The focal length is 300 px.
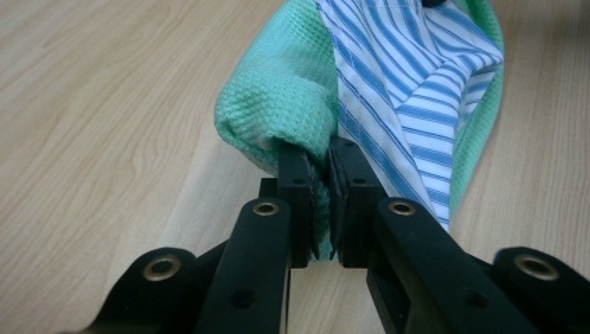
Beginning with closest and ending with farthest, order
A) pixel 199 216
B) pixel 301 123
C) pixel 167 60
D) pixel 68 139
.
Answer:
pixel 301 123 < pixel 199 216 < pixel 68 139 < pixel 167 60

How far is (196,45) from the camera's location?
0.235 metres

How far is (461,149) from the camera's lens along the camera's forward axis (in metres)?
0.177

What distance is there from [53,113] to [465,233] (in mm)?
275

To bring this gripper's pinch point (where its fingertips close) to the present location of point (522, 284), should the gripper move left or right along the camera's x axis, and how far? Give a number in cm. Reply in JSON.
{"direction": "right", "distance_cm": 3.1}

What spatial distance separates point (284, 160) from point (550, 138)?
0.190m

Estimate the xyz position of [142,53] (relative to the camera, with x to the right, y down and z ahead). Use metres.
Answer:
(-0.119, -0.089, 0.234)

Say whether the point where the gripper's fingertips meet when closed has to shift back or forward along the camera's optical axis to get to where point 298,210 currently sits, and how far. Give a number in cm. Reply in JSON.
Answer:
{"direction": "back", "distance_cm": 3.1}

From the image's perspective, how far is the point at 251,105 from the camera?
10.2cm

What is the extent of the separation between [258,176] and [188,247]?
0.055 m

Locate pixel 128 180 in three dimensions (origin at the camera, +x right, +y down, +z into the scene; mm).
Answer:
(-101, 8, 183)

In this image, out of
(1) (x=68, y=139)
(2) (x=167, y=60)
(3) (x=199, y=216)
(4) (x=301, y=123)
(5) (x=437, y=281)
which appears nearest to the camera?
(5) (x=437, y=281)

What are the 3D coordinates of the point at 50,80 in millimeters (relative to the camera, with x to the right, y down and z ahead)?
(-183, -65, 224)

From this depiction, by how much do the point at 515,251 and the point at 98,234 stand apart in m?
0.189

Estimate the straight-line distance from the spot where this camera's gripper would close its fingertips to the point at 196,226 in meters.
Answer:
0.091

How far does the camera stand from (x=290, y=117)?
97 mm

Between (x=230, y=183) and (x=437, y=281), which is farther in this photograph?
(x=230, y=183)

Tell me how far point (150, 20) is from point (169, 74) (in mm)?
68

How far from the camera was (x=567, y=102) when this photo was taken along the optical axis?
201mm

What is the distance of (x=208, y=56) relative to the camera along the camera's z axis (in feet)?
0.754

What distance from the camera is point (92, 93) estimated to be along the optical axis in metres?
0.216

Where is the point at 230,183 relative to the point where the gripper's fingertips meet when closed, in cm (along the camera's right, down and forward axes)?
(-4.8, 0.7, 6.8)

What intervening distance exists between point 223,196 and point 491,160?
16.2 cm

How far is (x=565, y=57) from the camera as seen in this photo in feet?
0.721

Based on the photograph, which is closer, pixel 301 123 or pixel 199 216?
pixel 301 123

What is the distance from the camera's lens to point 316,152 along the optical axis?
0.328 ft

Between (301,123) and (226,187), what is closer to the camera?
(301,123)
